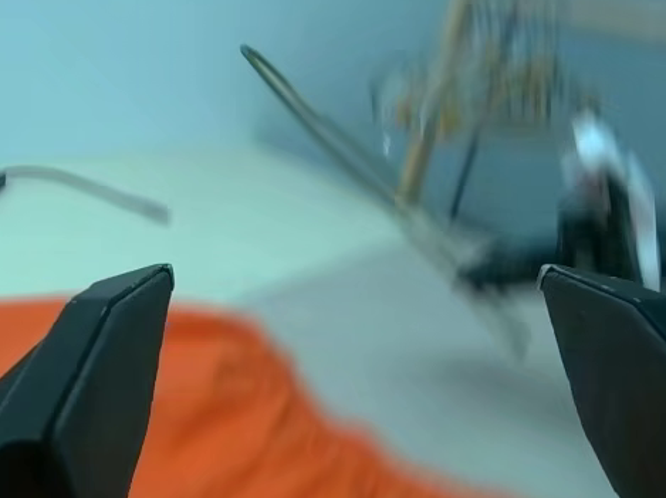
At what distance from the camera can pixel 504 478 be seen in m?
0.324

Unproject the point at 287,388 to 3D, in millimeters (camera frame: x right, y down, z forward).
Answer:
(-27, 82, 327)

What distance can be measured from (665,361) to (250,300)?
400 mm

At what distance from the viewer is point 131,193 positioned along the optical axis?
620 millimetres

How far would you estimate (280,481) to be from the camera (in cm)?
26.6

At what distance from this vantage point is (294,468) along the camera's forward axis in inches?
10.71

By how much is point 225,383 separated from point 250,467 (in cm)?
5.8

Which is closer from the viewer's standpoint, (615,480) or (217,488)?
(615,480)

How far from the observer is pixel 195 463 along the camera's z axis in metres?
0.271

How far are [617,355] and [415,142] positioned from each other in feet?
2.488

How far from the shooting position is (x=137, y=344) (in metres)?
0.084

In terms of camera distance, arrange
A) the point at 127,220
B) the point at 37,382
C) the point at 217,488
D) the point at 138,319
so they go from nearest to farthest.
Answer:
1. the point at 37,382
2. the point at 138,319
3. the point at 217,488
4. the point at 127,220

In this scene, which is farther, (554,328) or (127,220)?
(127,220)

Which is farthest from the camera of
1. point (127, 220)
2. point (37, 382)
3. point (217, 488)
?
point (127, 220)

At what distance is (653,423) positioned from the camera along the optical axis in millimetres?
75

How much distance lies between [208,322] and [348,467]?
0.438 feet

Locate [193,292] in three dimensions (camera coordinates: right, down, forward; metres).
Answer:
(-0.113, 0.036, 0.451)

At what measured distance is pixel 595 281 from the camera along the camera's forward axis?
3.71 inches

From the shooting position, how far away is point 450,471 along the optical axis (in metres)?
0.321

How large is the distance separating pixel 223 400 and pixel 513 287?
19.4cm

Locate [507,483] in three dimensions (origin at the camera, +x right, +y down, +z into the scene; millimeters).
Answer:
(99, 133, 321)

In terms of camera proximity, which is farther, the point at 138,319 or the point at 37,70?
the point at 37,70
